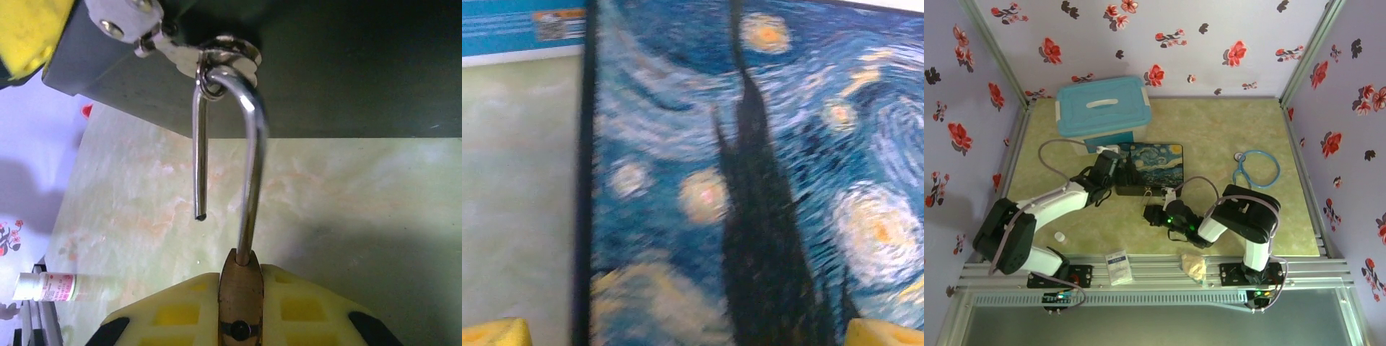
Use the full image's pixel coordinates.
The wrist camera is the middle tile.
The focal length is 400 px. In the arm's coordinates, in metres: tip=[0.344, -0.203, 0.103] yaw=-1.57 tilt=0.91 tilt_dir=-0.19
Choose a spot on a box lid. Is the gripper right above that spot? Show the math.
Box lid: at (813, 151)
Where the gripper would land: (683, 314)
Error right in the image ≈ 0.041 m
Error up in the image ≈ 0.050 m
Image right, in the arm's axes = (cos(yaw), sin(yaw)) = (cos(-1.57), sin(-1.57)) = (0.001, -1.000)
Image up, in the arm's axes = (-sin(yaw), cos(yaw)) = (1.000, 0.001)
Move = error right · image right + error up · image up = 0.041 · (0.001, -1.000) + 0.050 · (1.000, 0.001) = (0.050, -0.041) m
Goal = tip + move = (0.344, -0.203) + (0.050, -0.041) = (0.394, -0.244) m
Distance to move = √(0.050² + (-0.041)²) = 0.065 m
Lined up (within 0.02 m)? 0.065 ≥ 0.02, so no
